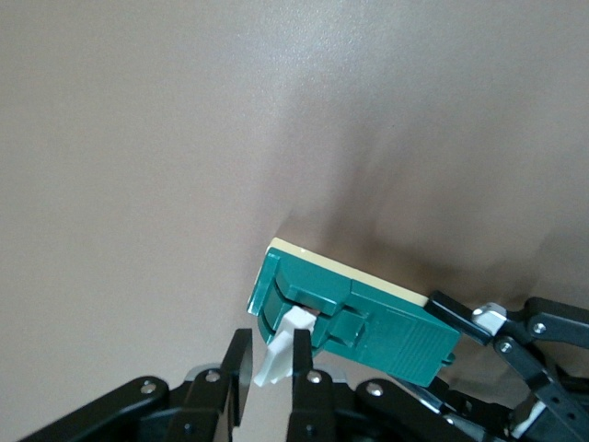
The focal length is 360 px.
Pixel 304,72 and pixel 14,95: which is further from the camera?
It's pixel 14,95.
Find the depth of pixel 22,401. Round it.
About 31 cm from the camera.
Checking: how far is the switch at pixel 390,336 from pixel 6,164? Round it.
~27 cm
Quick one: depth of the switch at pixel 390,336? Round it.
Roughly 20 cm from the viewpoint.
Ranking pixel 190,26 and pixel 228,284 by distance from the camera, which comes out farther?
Pixel 228,284.
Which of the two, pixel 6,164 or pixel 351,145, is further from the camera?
Pixel 6,164 is farther.
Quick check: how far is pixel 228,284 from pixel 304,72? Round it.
14 cm or so.
